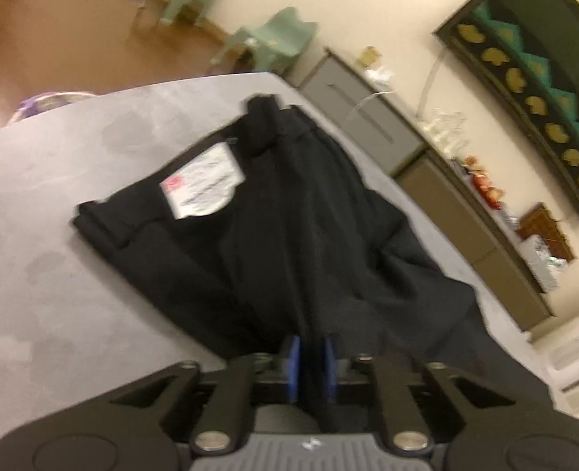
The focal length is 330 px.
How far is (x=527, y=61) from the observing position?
115.3 cm

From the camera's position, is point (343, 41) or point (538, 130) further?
point (343, 41)

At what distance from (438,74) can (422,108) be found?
20.8 centimetres

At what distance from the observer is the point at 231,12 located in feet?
5.655

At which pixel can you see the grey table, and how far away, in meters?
(42, 274), 0.150 meters

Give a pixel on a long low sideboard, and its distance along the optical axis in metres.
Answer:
[466,211], 1.377 metres

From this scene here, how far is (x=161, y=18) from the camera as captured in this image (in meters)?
1.579

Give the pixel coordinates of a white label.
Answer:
[203,187]

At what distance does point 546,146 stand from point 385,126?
0.865 m

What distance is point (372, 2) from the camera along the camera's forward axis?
4.664 feet

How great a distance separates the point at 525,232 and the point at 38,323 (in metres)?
2.036

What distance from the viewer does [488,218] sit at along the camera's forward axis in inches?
53.49

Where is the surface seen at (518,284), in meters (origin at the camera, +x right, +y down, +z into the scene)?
(1.146, 0.224, 1.389)

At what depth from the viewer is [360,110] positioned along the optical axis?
1.413 m

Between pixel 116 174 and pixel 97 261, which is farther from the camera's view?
pixel 116 174

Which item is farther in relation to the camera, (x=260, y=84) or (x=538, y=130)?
(x=538, y=130)

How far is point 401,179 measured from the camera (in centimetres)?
145.1

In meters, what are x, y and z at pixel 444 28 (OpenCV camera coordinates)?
(0.721, -1.025, 1.276)

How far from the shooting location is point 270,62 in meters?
1.485

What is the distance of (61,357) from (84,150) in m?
0.160
